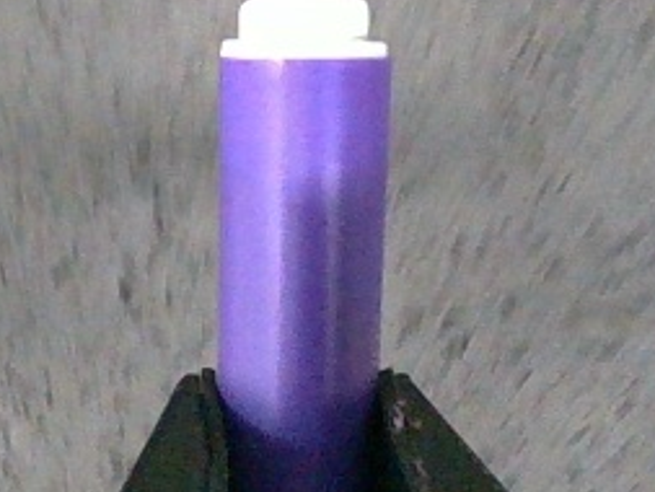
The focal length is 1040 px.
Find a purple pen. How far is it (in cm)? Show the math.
Pixel: (304, 81)
Edge pixels: (225, 396), (372, 398)
Size in pixels = √((372 - 225)² + (398 - 396)²) = 147 px
Real size ≈ 1.3 cm
Depth = focal length × real size / size in pixels = 1040 × 1.3 / 147 = 9.2 cm
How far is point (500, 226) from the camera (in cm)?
19.3
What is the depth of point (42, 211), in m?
0.19
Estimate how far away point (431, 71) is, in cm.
20.2
